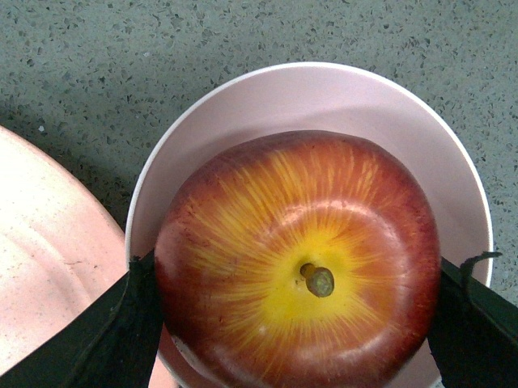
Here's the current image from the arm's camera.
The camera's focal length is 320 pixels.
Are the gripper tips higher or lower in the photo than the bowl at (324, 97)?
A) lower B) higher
A

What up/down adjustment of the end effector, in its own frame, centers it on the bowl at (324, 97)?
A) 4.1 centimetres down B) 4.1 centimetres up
B

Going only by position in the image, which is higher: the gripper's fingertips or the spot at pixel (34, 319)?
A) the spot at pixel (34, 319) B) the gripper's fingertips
B

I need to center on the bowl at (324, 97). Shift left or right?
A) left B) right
B

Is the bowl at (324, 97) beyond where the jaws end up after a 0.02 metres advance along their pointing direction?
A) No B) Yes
B

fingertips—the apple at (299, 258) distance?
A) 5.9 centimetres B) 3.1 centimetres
B

